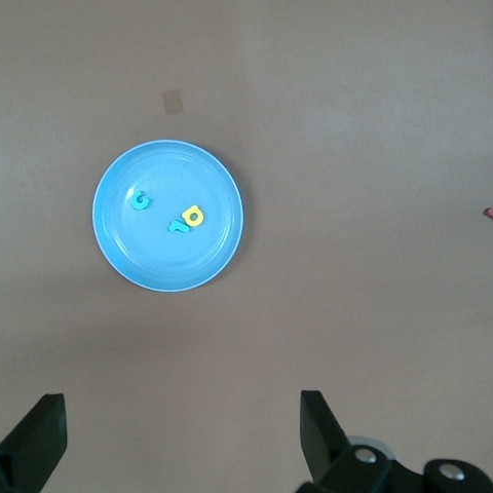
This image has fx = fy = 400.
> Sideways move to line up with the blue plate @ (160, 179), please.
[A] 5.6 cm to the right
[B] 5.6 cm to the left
[B]
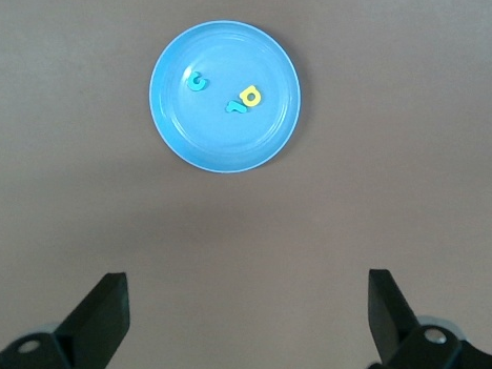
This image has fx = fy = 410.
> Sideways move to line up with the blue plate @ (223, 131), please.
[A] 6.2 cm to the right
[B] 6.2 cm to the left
[B]
